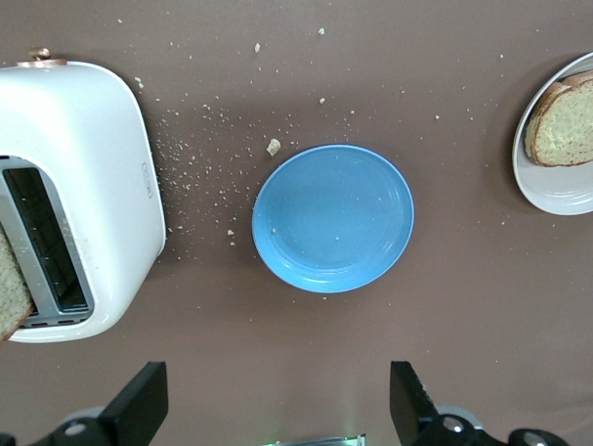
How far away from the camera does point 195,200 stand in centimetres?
45.9

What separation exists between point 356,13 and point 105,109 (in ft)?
0.855

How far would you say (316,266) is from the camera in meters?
0.503

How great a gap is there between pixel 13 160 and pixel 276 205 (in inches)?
10.27

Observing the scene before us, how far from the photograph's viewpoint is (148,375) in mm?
136

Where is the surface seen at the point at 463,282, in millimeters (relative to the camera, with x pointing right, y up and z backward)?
(242, -86, -540)

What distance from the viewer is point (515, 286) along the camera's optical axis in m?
0.550

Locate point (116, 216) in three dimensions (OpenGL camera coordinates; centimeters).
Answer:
(-15.3, 0.5, -32.4)

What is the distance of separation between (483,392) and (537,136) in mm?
451

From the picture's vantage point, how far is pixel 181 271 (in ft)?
1.638

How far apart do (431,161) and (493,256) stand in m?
0.179

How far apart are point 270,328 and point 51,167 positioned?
36.5cm

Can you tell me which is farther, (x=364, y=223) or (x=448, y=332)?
(x=448, y=332)

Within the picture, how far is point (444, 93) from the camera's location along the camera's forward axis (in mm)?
425

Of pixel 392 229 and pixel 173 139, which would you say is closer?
pixel 173 139

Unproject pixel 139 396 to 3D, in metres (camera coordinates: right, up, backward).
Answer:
(-0.052, -0.058, -0.125)

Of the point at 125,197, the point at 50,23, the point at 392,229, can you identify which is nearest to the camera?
the point at 125,197

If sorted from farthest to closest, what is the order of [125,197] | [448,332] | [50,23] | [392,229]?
[448,332] → [392,229] → [50,23] → [125,197]

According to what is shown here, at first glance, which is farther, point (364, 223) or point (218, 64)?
point (364, 223)

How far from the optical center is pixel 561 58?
16.47 inches

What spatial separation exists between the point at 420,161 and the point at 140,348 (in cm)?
46.6

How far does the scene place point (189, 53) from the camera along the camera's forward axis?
0.391 meters

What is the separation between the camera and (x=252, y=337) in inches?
21.89
